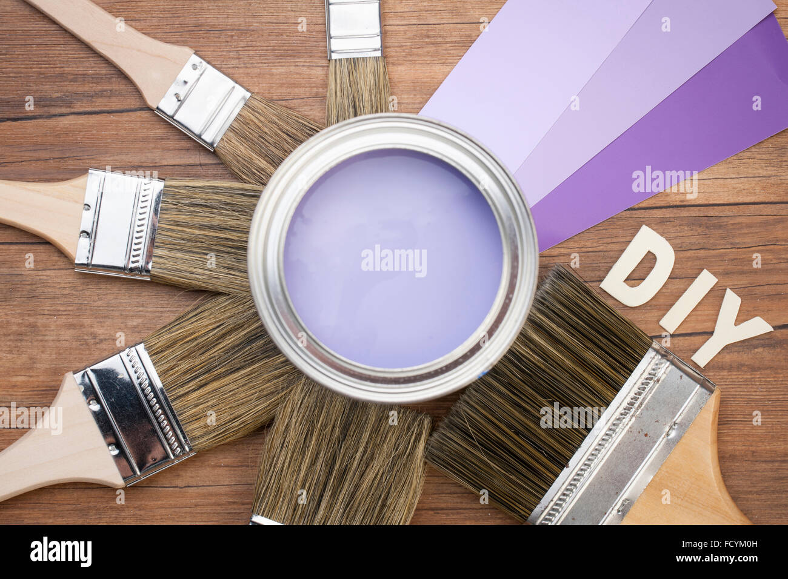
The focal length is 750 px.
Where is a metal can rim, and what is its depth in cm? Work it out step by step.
Pixel: (304, 180)
Endpoints: (285, 160), (500, 357)
Apparent size = sqrt((500 - 285)^2 + (357 - 160)^2) = 292 px
Real size ≈ 11.0 cm
Depth = focal length * real size / apparent size = 750 * 11.0 / 292 = 28.3 cm
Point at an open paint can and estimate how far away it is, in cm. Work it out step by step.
Pixel: (393, 257)
Endpoints: (288, 158), (496, 359)
Apparent size = sqrt((496 - 288)^2 + (359 - 158)^2) = 289 px
Real size ≈ 11.0 cm
Depth = focal length * real size / apparent size = 750 * 11.0 / 289 = 28.5 cm
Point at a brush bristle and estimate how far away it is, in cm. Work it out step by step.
Pixel: (531, 383)
Endpoints: (472, 489), (604, 303)
Apparent size = sqrt((604 - 472)^2 + (489 - 303)^2) = 228 px
Real size ≈ 9.7 cm
Depth = focal length * real size / apparent size = 750 * 9.7 / 228 = 31.9 cm
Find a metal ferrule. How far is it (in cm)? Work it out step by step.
Pixel: (627, 443)
Endpoints: (562, 523), (688, 367)
Apparent size = sqrt((688 - 562)^2 + (523 - 367)^2) = 201 px
Real size ≈ 8.5 cm
Depth = focal length * real size / apparent size = 750 * 8.5 / 201 = 31.7 cm
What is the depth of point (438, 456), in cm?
32.1
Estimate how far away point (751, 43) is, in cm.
32.8
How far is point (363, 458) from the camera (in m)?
0.319
